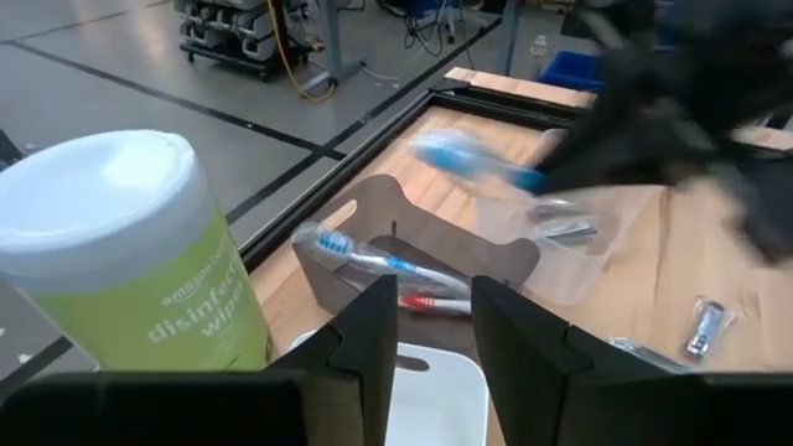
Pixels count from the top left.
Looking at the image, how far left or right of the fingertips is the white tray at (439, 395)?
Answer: 1.9 cm right
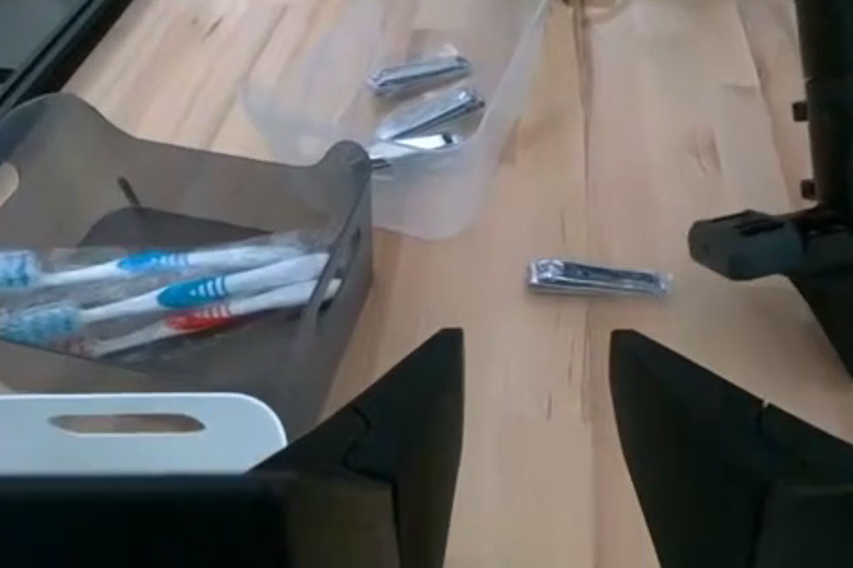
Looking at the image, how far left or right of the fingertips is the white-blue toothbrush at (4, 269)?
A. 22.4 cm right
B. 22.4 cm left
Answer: B. 22.4 cm left
